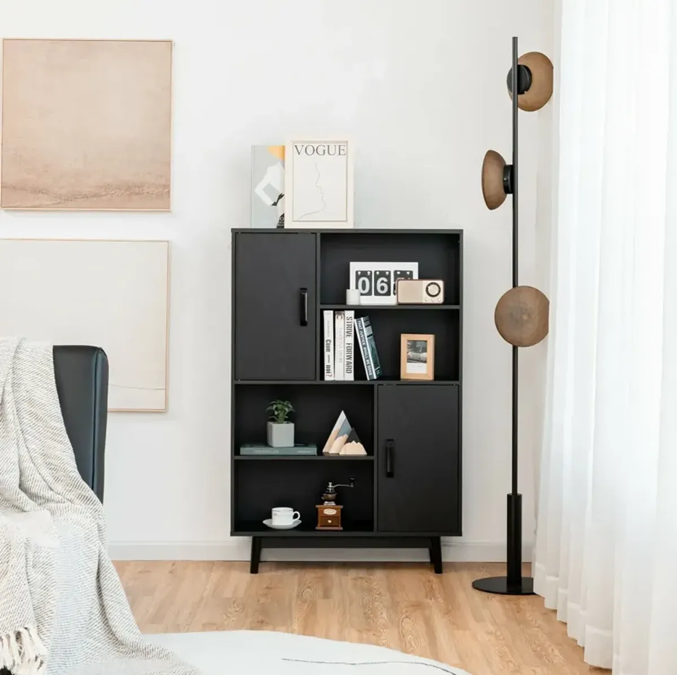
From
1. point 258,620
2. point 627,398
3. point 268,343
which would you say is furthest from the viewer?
point 268,343

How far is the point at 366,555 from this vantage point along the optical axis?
3869mm

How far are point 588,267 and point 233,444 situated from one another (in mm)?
1586

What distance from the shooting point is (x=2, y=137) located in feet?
12.6

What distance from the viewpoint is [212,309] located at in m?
3.89

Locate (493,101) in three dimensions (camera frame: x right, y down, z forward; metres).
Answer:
(0.66, -1.01, 3.87)

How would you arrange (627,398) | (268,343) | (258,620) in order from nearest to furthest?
(627,398) < (258,620) < (268,343)

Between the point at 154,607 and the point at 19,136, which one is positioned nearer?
the point at 154,607

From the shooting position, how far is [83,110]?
386 centimetres

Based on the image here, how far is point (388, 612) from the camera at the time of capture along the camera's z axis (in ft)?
10.2

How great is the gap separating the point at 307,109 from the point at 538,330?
1.41 meters

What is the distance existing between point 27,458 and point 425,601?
152cm

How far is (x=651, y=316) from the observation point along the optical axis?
2.24 m

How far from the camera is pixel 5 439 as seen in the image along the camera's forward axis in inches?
99.3

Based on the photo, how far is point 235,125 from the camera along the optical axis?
12.7 ft

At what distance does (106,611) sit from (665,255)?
1.68 meters

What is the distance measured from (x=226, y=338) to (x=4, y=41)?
1.57 meters

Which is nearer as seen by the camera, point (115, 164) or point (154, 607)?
point (154, 607)

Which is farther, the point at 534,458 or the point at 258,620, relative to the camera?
the point at 534,458

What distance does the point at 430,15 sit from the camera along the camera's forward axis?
387cm

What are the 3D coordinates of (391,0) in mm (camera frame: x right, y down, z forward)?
(226, -1444, 3881)

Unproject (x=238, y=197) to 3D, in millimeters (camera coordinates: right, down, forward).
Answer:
(-430, -603, 3887)

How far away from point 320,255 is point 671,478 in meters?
2.00
